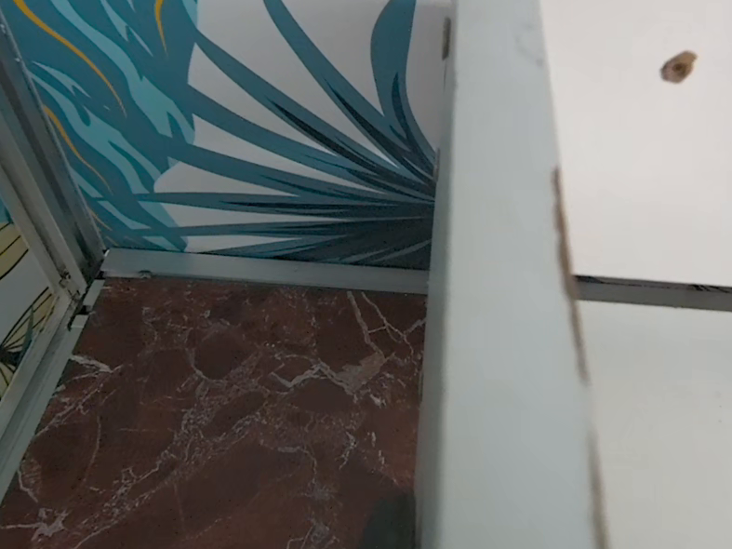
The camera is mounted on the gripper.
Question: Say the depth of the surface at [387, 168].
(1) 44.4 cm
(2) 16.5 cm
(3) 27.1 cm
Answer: 1

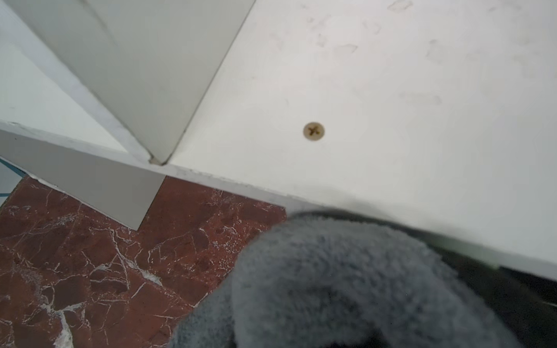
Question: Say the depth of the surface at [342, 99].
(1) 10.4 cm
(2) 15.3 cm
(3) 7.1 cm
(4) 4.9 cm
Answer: 1

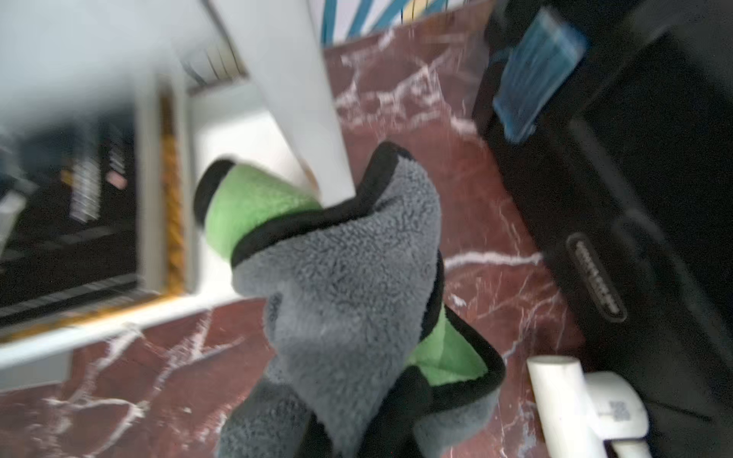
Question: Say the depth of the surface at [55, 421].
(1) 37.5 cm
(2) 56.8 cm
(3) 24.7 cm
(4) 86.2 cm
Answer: 3

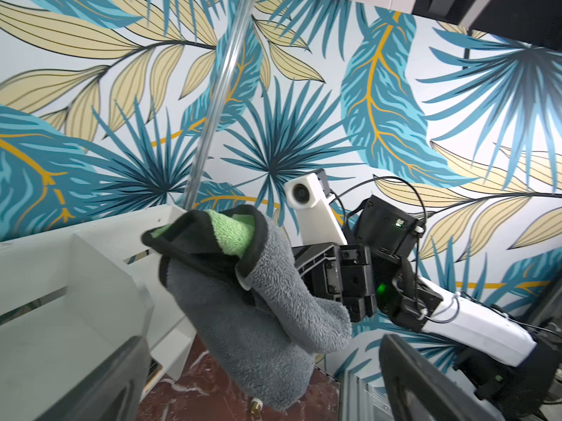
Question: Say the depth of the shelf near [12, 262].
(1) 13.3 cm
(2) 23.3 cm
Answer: 2

